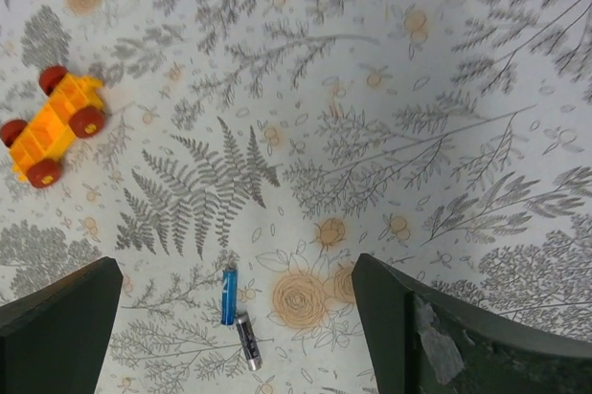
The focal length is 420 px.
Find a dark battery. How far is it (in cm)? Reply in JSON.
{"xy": [241, 322], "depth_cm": 31.3}
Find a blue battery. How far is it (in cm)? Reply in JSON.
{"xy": [230, 273], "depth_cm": 31.4}
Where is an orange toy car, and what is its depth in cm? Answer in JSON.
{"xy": [69, 119], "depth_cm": 32.9}
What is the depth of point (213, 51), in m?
0.314
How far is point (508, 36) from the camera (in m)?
0.246
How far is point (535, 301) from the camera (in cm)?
25.1
